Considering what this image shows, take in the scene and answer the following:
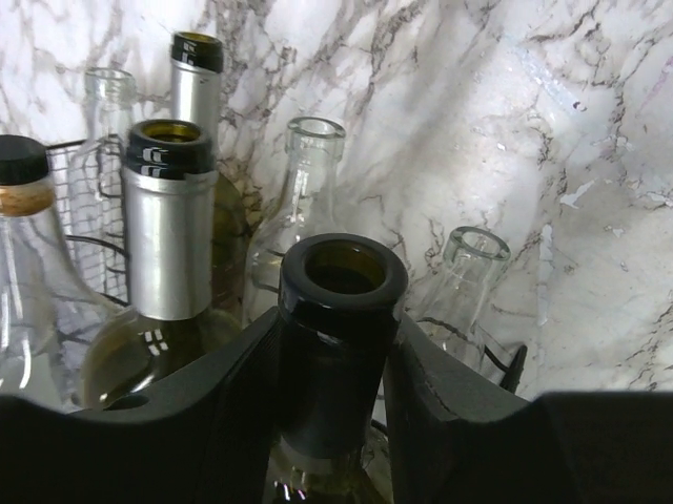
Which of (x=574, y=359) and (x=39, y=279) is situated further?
(x=574, y=359)

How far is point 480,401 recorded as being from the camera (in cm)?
7.1

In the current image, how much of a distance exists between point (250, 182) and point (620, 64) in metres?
0.240

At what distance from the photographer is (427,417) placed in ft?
0.242

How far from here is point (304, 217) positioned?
10.49 inches

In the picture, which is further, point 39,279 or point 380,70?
point 380,70

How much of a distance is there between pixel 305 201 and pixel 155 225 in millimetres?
112

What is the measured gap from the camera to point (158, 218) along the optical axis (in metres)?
0.152

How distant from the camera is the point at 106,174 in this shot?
39.8 centimetres

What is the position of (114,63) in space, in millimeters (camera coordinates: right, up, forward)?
(-180, 153, 376)

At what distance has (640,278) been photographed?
220mm

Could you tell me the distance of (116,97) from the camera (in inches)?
13.98

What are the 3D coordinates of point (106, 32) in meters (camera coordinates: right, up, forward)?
(-0.182, 0.175, 0.368)

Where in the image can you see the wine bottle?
(342,284)

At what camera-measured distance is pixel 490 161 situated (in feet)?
0.788

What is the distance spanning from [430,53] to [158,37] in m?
0.214

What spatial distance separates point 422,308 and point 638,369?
0.124 m

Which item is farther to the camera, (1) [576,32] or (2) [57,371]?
(2) [57,371]
